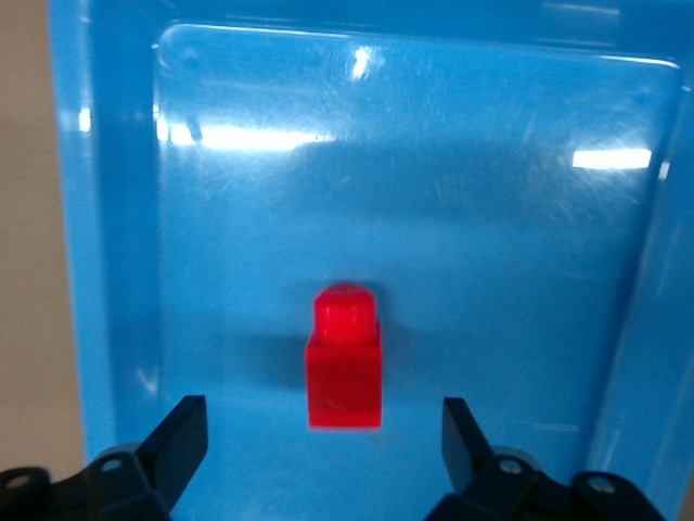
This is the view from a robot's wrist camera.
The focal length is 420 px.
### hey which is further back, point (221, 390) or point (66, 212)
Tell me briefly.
Of point (221, 390) and point (66, 212), the one farther from the camera is point (221, 390).

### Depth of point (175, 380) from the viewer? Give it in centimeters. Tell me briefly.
From where the picture was taken, point (175, 380) is about 20.7 cm away.

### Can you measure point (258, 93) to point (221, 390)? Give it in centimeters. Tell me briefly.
From point (258, 93) to point (221, 390) it is 14.0 cm.

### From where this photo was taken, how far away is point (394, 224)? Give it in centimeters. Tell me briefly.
From the lens, point (394, 224) is about 18.5 cm away.

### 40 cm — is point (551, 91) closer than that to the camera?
Yes

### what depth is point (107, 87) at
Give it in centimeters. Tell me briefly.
Point (107, 87) appears at a camera distance of 15.4 cm.

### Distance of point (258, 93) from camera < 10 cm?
No

